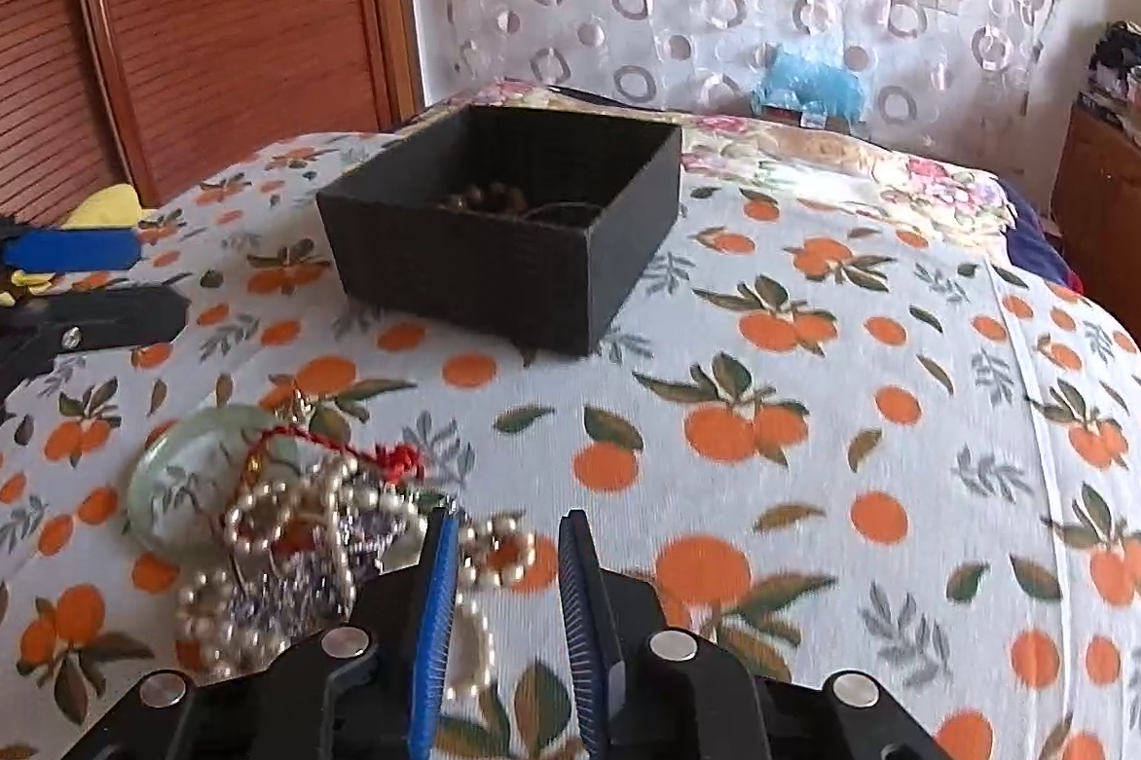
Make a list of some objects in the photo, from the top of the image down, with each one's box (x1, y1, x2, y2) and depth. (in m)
1. blue plastic bag: [751, 48, 865, 126]; 1.653 m
2. black box: [317, 105, 681, 355]; 0.303 m
3. red string bracelet: [248, 424, 425, 485]; 0.193 m
4. pearl necklace: [176, 443, 535, 701]; 0.161 m

